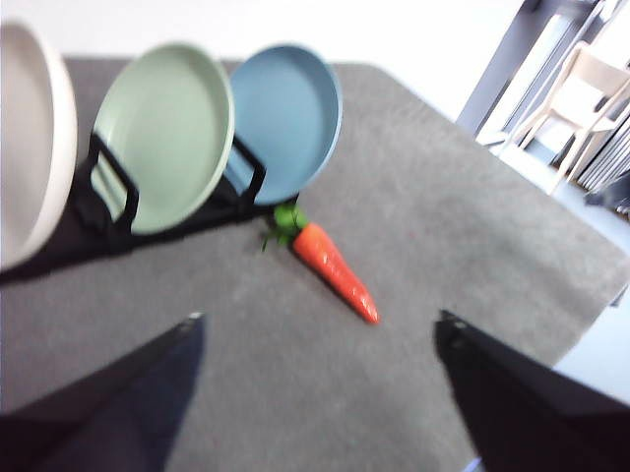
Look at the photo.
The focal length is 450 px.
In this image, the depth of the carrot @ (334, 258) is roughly 531 millimetres.
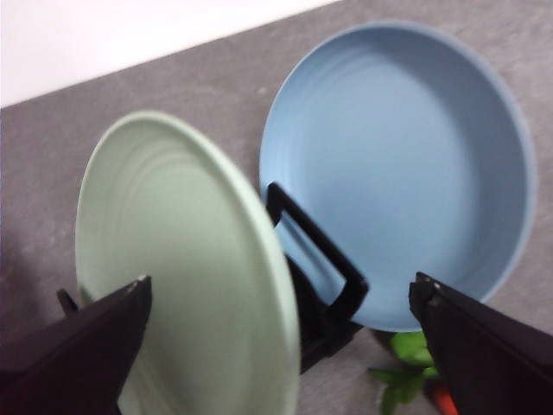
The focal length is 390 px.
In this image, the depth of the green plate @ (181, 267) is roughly 221 millimetres.
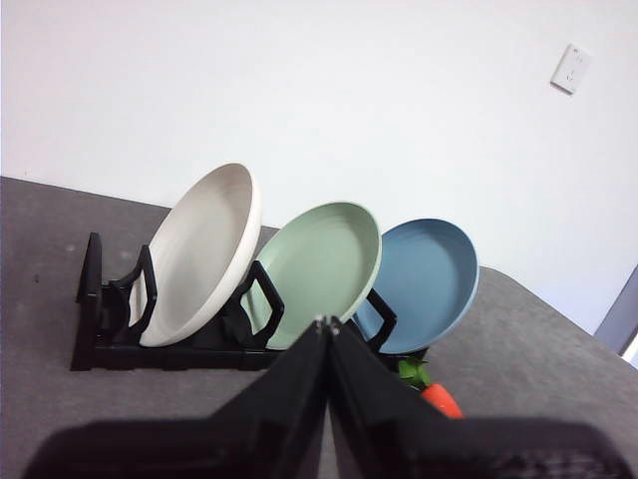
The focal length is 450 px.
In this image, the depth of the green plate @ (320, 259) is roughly 566 millimetres.
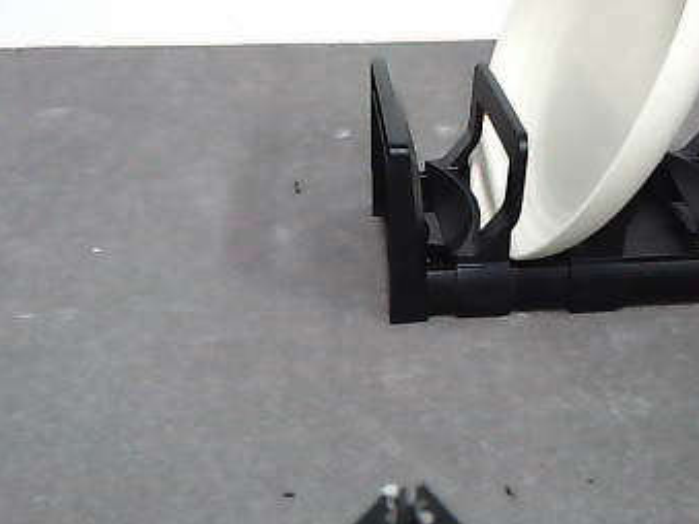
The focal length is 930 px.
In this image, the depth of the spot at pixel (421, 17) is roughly 765 millimetres.
